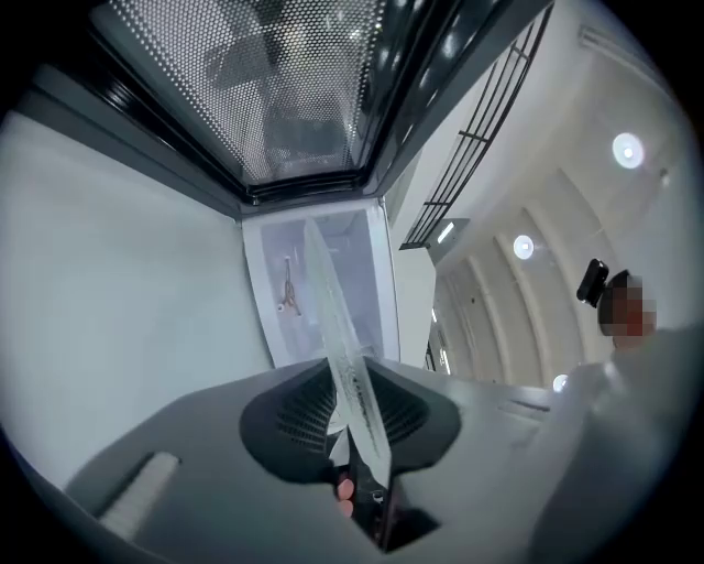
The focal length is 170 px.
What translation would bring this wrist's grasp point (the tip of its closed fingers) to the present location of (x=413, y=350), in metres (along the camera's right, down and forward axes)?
(1.370, 1.462, 3.172)

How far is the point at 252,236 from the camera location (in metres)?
0.248

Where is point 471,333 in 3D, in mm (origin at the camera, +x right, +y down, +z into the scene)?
(3897, 1683, 4459)

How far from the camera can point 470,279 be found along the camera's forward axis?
15.196 ft

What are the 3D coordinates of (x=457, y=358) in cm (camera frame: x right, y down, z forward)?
(367.2, 265.8, 475.5)

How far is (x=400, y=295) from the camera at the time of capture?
3.590m

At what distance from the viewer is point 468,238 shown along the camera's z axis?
4140mm

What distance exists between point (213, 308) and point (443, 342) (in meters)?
6.446

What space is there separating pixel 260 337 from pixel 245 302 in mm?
76

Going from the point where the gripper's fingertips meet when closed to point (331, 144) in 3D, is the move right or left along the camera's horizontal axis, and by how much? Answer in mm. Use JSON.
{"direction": "left", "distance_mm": 24}

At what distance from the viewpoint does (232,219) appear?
22.6 cm

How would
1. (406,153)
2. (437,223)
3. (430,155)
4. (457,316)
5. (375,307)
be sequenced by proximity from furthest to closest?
(457,316) → (437,223) → (430,155) → (375,307) → (406,153)

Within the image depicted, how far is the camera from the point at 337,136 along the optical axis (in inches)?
4.72

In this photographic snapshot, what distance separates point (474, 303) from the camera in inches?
175.82

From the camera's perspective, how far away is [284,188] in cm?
19.4

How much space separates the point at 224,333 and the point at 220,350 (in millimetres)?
26

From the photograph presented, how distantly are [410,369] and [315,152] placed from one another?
0.200 m

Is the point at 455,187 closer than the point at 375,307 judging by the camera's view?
No

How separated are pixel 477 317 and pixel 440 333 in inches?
56.54

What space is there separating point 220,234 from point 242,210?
47 mm

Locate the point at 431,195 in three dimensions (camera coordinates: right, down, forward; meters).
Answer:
(1.634, -1.677, 2.871)

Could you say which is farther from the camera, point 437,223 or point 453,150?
point 437,223

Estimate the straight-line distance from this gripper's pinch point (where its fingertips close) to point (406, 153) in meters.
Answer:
0.179

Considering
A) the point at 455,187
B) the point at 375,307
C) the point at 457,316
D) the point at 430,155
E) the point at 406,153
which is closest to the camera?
the point at 406,153

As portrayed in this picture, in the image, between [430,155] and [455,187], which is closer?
[430,155]

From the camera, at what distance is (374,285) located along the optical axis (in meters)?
0.282

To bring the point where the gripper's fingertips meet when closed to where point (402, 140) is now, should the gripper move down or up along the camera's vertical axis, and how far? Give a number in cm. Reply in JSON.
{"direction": "up", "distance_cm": 17.1}
